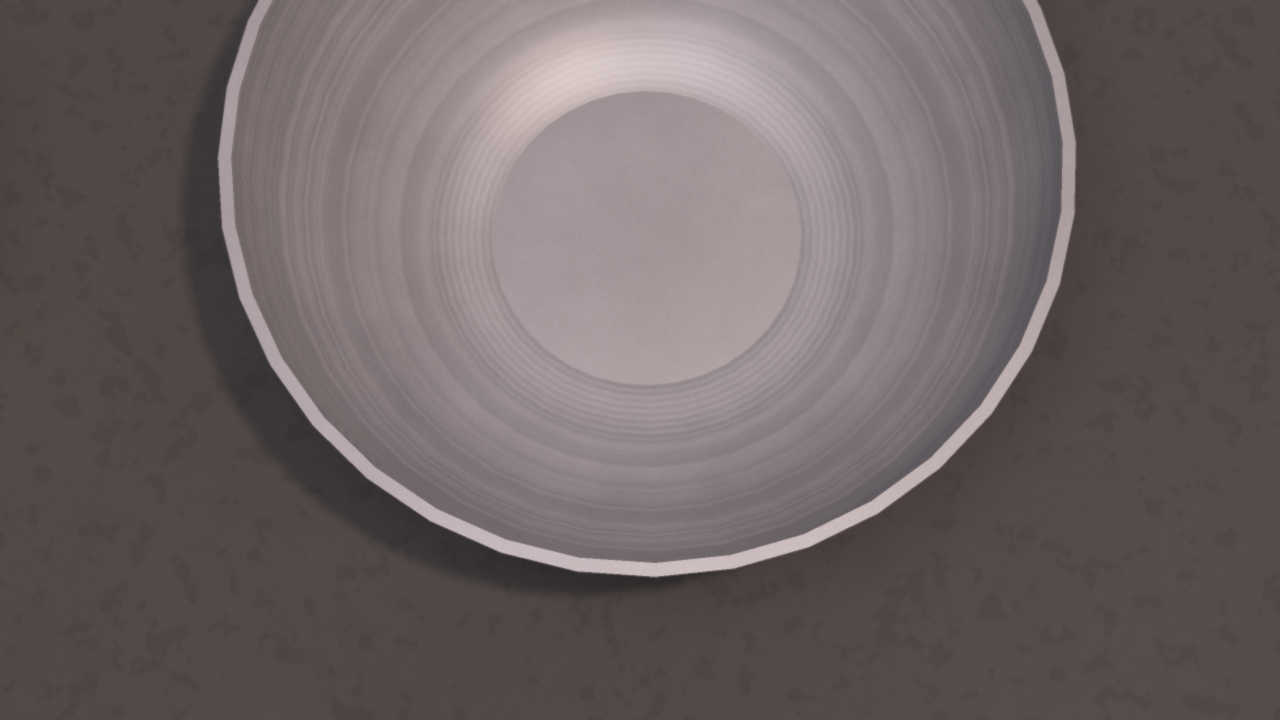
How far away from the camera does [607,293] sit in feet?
1.805

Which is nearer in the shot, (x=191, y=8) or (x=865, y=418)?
(x=865, y=418)

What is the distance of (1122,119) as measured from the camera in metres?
0.566

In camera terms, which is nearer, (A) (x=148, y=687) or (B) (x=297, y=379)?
(B) (x=297, y=379)

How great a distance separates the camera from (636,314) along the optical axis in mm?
549

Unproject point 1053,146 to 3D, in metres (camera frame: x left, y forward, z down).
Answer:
(-0.096, 0.498, -0.050)

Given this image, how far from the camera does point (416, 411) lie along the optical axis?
521mm

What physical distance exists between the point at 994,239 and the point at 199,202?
0.678ft

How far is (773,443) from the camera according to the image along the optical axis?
52.9cm

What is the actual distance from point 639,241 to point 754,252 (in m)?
0.030

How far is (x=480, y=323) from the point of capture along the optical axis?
54.6 cm

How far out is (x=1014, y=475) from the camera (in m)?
0.542

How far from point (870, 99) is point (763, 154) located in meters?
0.031

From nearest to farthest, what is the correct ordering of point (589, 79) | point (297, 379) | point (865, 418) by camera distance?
point (297, 379)
point (865, 418)
point (589, 79)

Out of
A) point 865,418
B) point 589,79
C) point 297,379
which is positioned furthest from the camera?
point 589,79

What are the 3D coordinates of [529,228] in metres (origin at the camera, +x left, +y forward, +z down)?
(0.029, 0.554, -0.034)

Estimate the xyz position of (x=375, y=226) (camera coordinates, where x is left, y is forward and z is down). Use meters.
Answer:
(0.067, 0.541, -0.034)

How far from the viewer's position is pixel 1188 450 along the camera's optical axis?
1.784 ft

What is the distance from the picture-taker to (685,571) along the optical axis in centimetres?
46.7

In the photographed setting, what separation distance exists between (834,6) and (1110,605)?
168 millimetres

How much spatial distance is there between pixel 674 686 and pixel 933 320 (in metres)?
0.111

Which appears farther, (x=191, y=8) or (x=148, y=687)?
(x=191, y=8)

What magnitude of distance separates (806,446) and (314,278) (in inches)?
5.01
